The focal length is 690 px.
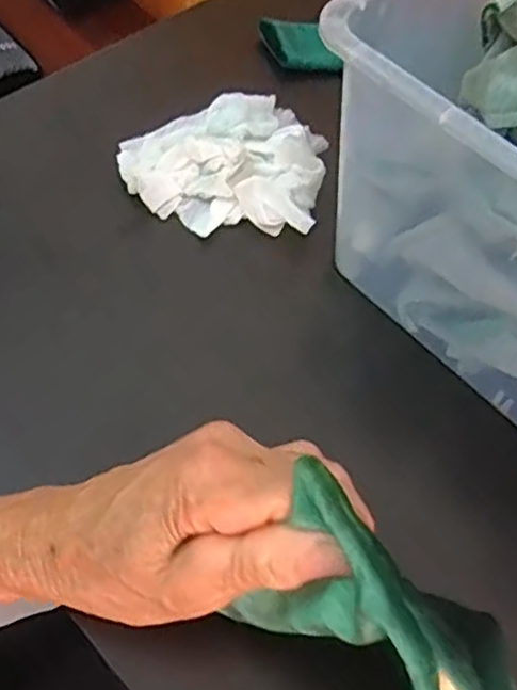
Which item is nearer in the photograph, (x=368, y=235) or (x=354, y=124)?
(x=354, y=124)

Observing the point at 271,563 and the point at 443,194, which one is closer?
the point at 271,563

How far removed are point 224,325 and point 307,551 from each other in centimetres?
23.2

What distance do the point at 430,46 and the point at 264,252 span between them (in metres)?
0.136

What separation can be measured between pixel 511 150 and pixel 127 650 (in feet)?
0.882

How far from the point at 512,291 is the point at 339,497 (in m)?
0.144

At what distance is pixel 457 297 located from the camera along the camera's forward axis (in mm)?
331

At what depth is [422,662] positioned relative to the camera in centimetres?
20.2

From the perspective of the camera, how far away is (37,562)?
240 mm

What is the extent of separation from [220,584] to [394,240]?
0.193m

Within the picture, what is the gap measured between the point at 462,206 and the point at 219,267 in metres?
0.166

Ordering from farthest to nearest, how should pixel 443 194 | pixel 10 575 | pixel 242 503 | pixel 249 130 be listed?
1. pixel 249 130
2. pixel 443 194
3. pixel 10 575
4. pixel 242 503

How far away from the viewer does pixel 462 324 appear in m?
0.341

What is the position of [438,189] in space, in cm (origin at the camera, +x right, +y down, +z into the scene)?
(7.5, -6.5, 30.1)

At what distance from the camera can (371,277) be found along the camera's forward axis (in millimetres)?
382

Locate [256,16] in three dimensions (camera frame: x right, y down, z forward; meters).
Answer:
(-0.002, -0.233, 0.511)

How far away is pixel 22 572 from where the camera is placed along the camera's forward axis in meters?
0.242

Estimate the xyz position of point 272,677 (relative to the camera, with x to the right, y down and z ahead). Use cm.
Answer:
(0.7, 16.2, 33.0)

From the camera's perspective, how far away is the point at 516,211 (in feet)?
0.891

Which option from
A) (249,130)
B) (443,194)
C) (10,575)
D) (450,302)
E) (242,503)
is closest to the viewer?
(242,503)

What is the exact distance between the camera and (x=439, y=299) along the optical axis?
1.123ft

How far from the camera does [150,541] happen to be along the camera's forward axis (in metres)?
0.222
